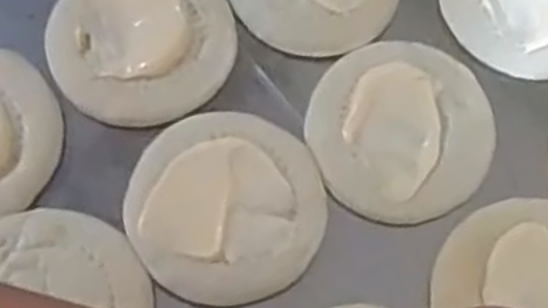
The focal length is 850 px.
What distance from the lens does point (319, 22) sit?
688 mm

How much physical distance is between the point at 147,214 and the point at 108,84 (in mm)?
113

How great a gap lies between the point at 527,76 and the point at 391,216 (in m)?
0.17

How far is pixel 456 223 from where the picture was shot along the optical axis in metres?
0.66

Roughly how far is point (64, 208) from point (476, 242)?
1.024 ft

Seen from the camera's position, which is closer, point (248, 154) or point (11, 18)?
point (248, 154)

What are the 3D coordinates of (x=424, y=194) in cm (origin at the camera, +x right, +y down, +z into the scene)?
(11.6, 3.1, 65.2)

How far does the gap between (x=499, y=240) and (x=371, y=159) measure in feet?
0.37

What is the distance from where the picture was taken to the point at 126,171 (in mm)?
661

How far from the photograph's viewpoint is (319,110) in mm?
676

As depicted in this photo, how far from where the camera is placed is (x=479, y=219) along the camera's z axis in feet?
2.13

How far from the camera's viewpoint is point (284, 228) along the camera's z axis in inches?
25.22

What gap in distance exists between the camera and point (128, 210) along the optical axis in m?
0.64

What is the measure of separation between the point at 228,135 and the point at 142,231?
3.87 inches

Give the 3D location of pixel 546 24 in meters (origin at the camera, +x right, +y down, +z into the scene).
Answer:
(0.225, -0.107, 0.692)

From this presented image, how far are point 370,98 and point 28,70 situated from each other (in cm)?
27.2

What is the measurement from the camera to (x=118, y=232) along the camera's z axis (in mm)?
632

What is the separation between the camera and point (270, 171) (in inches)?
25.52

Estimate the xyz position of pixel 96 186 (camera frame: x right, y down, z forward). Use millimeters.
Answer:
(-135, 24, 656)
